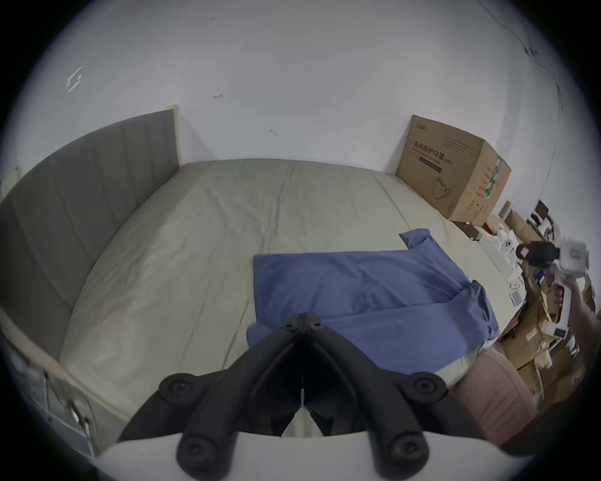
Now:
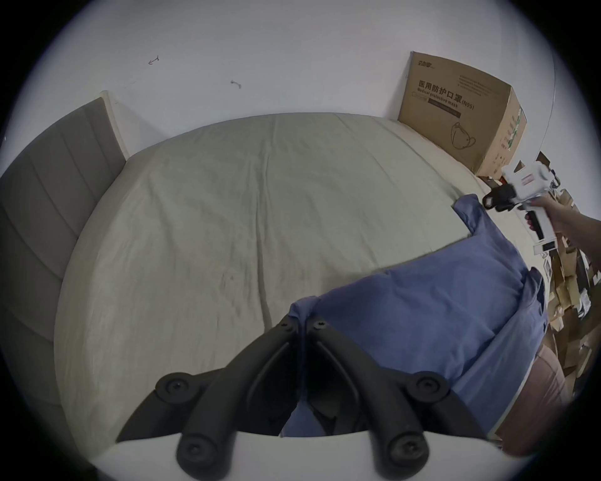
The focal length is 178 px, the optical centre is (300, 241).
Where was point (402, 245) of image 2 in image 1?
[347, 242]
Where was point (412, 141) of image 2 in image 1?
[394, 191]
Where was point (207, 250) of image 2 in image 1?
[247, 226]
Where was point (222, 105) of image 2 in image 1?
[261, 147]
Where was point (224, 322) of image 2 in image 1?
[250, 251]
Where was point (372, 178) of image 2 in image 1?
[344, 210]
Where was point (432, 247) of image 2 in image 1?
[367, 247]
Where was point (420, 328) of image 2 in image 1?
[345, 277]
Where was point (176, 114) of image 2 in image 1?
[227, 144]
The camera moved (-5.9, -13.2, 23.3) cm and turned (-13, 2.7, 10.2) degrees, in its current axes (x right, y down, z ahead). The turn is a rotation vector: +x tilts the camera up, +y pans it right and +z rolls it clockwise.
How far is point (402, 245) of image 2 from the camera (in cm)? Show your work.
Same point in image 1: (347, 242)
Lens distortion: too large to triangulate
Depth: about 23.8 cm
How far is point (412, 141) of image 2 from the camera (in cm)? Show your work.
Same point in image 1: (394, 191)
Lens distortion: too large to triangulate
Depth: about 57.2 cm
